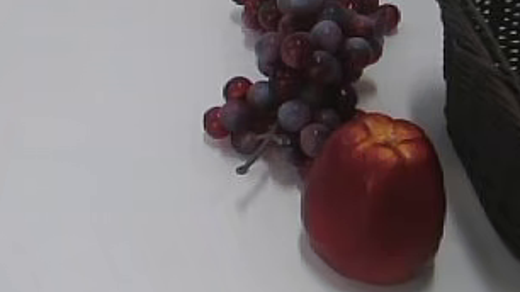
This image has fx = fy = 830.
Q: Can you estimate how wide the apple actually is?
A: 2.9 inches
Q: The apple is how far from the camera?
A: 15.8 inches
